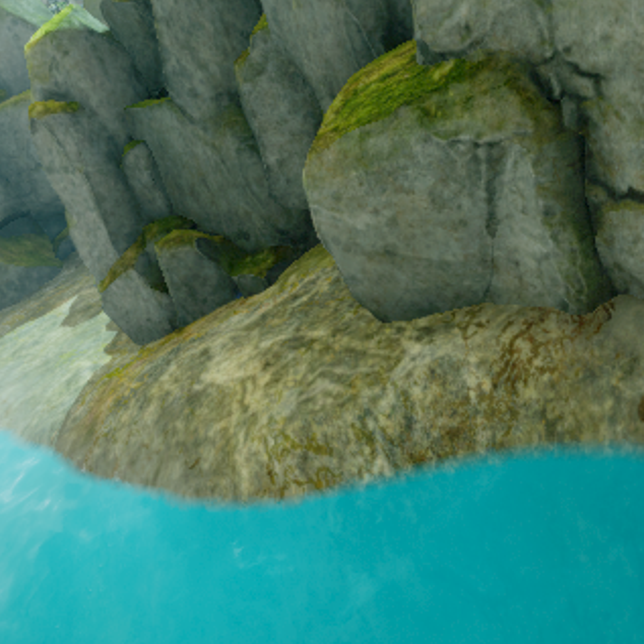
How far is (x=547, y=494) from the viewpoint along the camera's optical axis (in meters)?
7.14

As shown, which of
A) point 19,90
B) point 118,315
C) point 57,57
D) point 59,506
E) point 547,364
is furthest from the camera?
point 19,90

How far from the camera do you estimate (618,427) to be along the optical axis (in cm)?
679

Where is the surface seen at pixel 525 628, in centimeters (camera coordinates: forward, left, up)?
(696, -241, -364)

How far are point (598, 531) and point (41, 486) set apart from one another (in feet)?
35.2

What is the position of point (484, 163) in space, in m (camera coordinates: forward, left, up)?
(7.75, -1.91, 1.75)

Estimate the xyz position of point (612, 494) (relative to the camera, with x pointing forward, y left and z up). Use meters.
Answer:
(6.70, -3.25, -1.92)

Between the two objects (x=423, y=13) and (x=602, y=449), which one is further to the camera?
(x=423, y=13)

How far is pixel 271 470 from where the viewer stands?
884cm

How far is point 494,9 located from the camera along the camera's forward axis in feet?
24.5

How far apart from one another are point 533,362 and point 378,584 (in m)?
3.44

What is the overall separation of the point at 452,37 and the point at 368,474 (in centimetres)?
518

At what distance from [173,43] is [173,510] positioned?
27.2ft

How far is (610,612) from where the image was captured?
21.2 ft

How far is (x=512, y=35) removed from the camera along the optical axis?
24.6ft

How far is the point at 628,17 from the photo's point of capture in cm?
618

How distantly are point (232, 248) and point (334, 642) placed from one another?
8521 millimetres

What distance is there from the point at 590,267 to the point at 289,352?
15.0 ft

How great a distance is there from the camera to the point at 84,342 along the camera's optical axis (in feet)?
60.9

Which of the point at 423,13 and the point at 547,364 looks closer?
the point at 547,364

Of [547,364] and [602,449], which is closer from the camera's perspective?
[602,449]

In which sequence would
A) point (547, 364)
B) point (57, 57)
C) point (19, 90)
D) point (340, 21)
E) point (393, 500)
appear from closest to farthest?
1. point (547, 364)
2. point (393, 500)
3. point (340, 21)
4. point (57, 57)
5. point (19, 90)

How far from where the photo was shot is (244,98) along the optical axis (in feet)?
40.6
